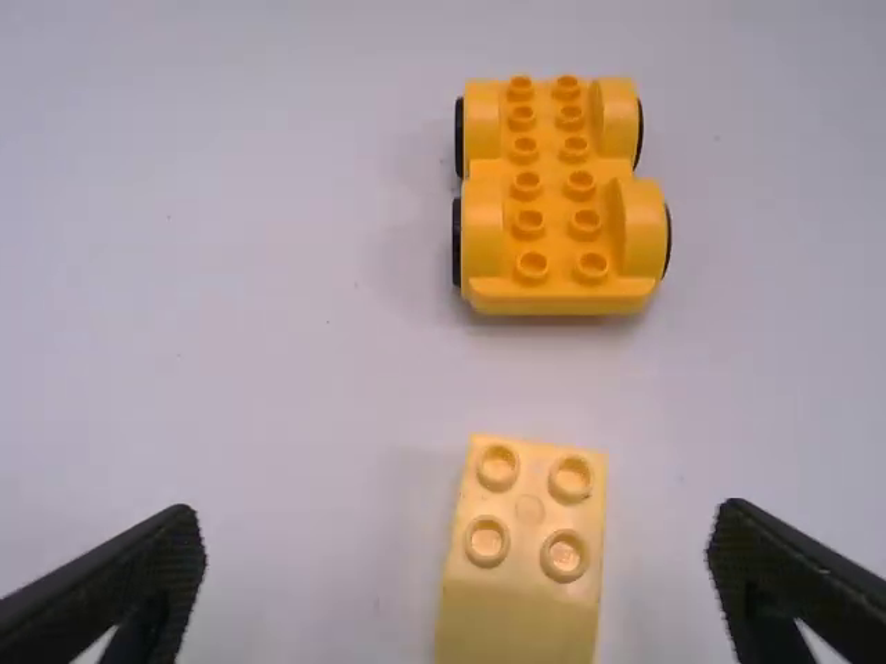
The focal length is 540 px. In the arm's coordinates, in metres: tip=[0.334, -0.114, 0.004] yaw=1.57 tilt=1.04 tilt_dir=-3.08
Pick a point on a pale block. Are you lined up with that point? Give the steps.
Pale block: pixel (526, 554)
Where the gripper would land if lowered vertically: (462, 543)
Error right in the picture ≈ 0.012 m
Error up in the picture ≈ -0.002 m
Picture right, in the arm's axes = (cos(yaw), sin(yaw)) = (cos(1.57), sin(1.57)) = (0.001, 1.000)
Picture up, in the arm's axes = (-sin(yaw), cos(yaw)) = (-1.000, 0.001)
Move = error right × picture right + error up × picture up = 0.012 × (0.001, 1.000) + (-0.002) × (-1.000, 0.001) = (0.002, 0.012) m
New position = tip + move = (0.334, -0.114) + (0.002, 0.012) = (0.336, -0.102) m
Length of the move = √(0.002² + 0.012²) = 0.012 m
Lined up (within 0.02 m)? 0.012 < 0.02, so yes
